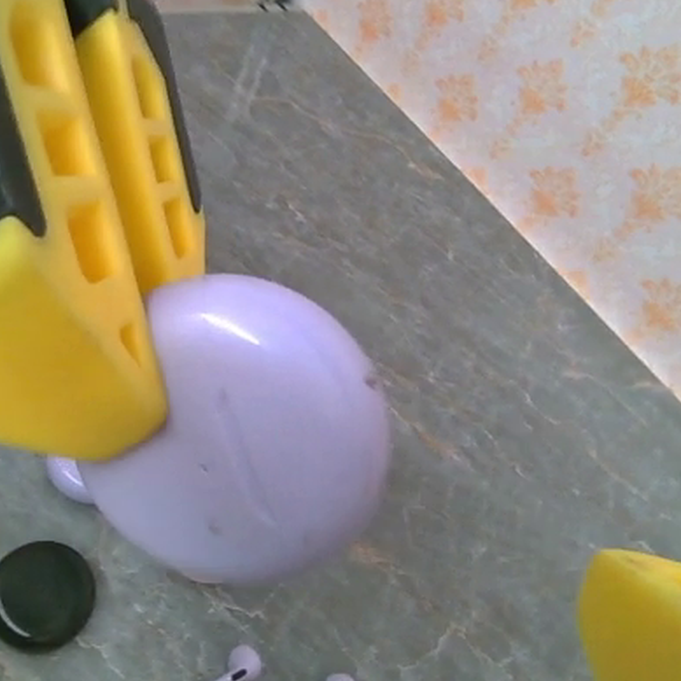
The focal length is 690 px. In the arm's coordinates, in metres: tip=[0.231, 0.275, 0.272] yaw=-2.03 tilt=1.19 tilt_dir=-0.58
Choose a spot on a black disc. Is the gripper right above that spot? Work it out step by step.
Black disc: pixel (42, 596)
Going straight down, the gripper lands: below the image
Gap right in the image: about -0.031 m
Gap up in the image: about 0.075 m
Image right, in the arm's axes = (cos(yaw), sin(yaw)) = (cos(-2.03), sin(-2.03)) = (-0.443, -0.896)
Image up, in the arm's axes = (-sin(yaw), cos(yaw)) = (0.896, -0.443)
Move = gap right * image right + gap up * image up = -0.031 * (-0.443, -0.896) + 0.075 * (0.896, -0.443) = (0.081, -0.005) m
Goal = tip + move = (0.231, 0.275) + (0.081, -0.005) = (0.312, 0.270) m
Length of the move = sqrt(0.081^2 + (-0.005)^2) = 0.081 m
Lined up (within 0.02 m)? 0.081 >= 0.02, so no
